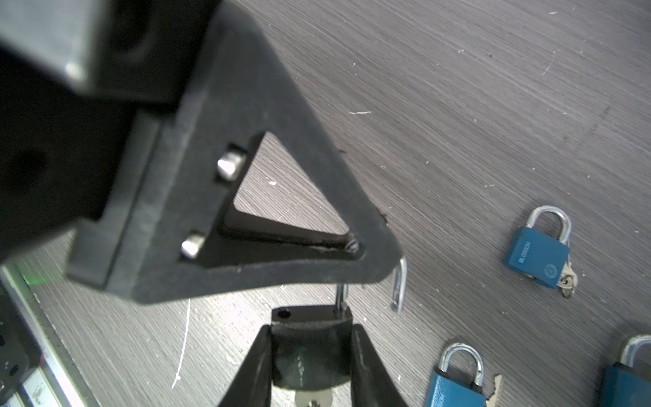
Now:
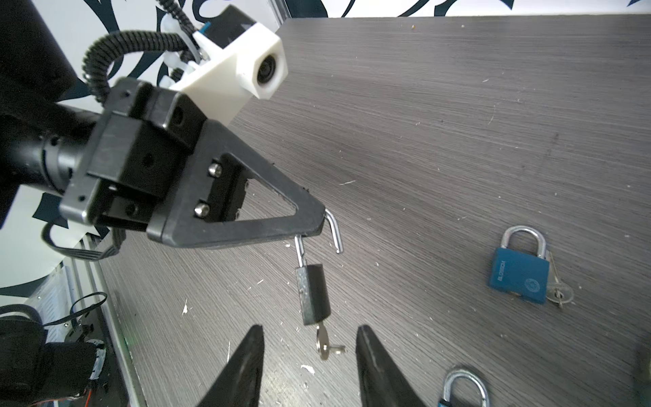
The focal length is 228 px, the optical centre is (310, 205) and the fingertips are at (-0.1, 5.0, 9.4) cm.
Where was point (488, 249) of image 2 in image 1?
[509, 224]
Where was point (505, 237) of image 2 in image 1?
[533, 216]
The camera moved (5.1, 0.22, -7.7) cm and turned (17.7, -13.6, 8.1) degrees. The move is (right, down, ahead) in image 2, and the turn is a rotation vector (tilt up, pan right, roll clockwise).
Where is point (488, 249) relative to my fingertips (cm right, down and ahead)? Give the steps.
Match in image 1: (509, 224)
Lens distortion: small
With the camera's turn undone = (509, 224) rotated by (-17.7, 13.6, -8.1) degrees = (660, 272)
Shift in x = 660 - 488 = 172 px
Pixels from centre = 660 - 310 = 350 px
Depth = (focal length * move right - pixels from centre * move ahead) / shift = (228 * 5.1 - 350 * (-7.7)) / 172 = (1162.8 - (-2695)) / 172 = 3857.8 / 172 = 22.4 cm
Right of the camera ~ 17.5 cm
Down from the camera ~ 4.0 cm
From the fingertips = (right, down, depth) - fingertips = (17.5, 4.0, 22.4) - (-0.1, 5.0, 9.4) = (17.6, -1.0, 13.0) cm
Between the fingers? no
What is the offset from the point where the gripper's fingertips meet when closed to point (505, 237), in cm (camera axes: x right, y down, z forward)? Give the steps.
Match in image 1: (533, 216)
Lens distortion: small
With the camera's turn undone = (533, 216) rotated by (-17.7, 13.6, -8.1) degrees = (697, 257)
Shift in x = 697 - 505 = 192 px
Pixels from centre = 697 - 310 = 387 px
Depth = (focal length * move right - pixels from centre * move ahead) / shift = (228 * 5.1 - 387 * (-7.7)) / 192 = (1162.8 - (-2979.9)) / 192 = 4142.7 / 192 = 21.6 cm
Right of the camera ~ 18.6 cm
Down from the camera ~ 2.8 cm
From the fingertips = (right, down, depth) - fingertips = (18.6, 2.8, 21.6) - (-0.1, 5.0, 9.4) = (18.7, -2.2, 12.2) cm
Between the fingers? no
